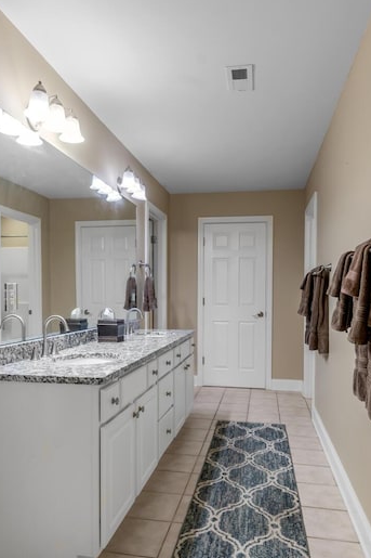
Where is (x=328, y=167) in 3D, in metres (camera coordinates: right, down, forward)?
(1.05, -0.80, 3.60)

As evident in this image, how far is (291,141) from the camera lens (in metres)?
3.91

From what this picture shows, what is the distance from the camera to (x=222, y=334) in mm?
5587

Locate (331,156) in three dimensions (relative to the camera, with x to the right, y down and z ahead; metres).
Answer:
(1.02, -0.84, 3.45)

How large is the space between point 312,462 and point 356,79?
7.47 ft

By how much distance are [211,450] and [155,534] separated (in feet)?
3.93

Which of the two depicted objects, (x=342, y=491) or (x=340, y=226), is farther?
(x=340, y=226)

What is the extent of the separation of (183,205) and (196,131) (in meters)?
2.06

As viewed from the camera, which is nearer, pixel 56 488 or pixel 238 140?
pixel 56 488

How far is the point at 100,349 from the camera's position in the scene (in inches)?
109

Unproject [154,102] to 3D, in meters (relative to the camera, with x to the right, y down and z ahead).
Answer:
(-0.20, -1.11, 3.14)

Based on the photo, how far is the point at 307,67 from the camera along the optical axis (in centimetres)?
271

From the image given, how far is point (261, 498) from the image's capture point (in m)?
2.47

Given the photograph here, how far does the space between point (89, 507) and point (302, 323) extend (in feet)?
13.5

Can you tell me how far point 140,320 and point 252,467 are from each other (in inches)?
67.9

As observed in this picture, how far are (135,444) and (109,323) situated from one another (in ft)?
3.63

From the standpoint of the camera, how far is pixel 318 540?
81.0 inches

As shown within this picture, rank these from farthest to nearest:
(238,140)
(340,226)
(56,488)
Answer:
(238,140)
(340,226)
(56,488)

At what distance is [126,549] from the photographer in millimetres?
1968

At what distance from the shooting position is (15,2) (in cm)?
209

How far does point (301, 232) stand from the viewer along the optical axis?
5474mm

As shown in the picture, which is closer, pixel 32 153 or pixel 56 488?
pixel 56 488

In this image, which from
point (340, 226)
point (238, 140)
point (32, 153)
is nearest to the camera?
point (32, 153)
